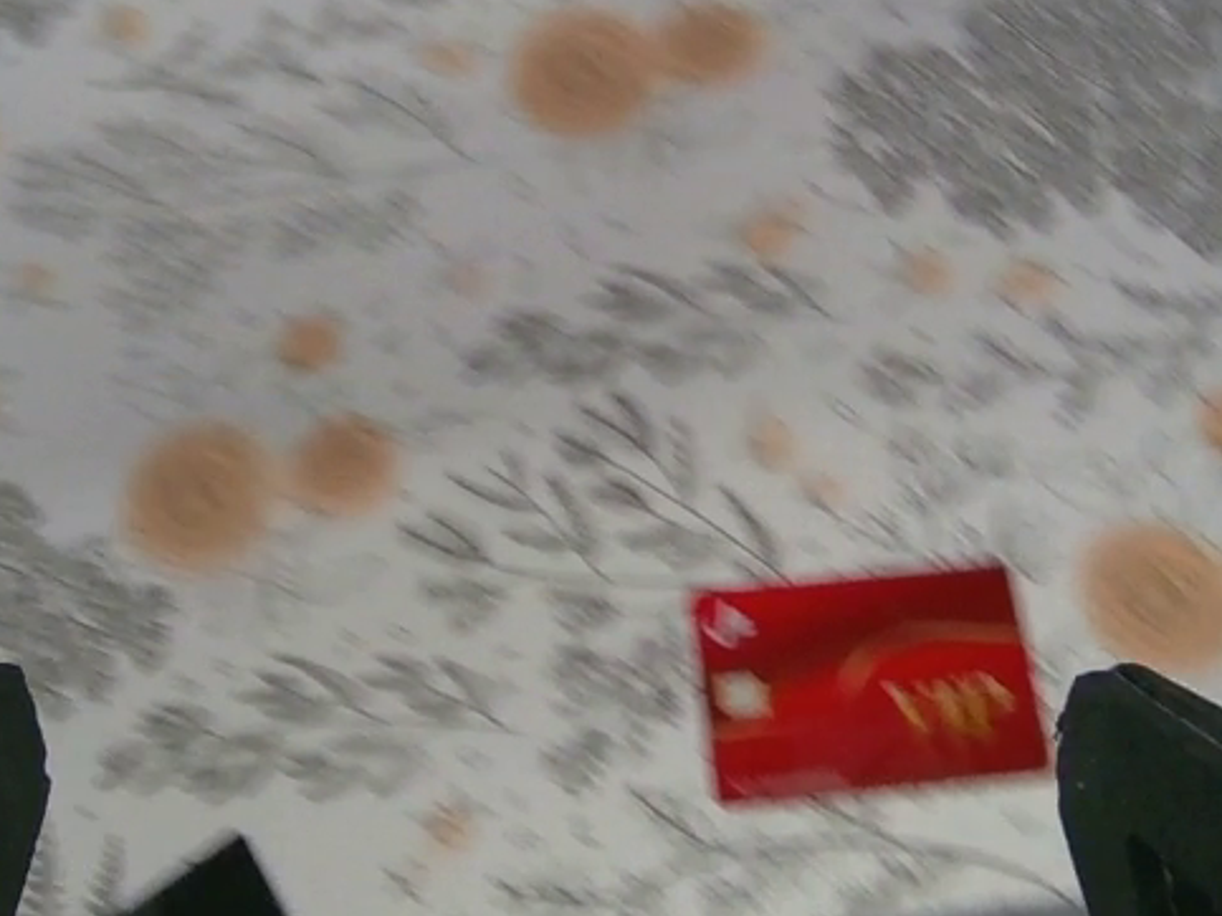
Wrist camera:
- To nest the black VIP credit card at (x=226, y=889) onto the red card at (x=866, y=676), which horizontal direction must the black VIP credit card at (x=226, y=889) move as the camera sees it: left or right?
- right
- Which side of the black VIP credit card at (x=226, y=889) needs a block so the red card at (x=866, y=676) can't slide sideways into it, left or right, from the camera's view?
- right
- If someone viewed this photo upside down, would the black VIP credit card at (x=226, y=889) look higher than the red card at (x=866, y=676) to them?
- yes
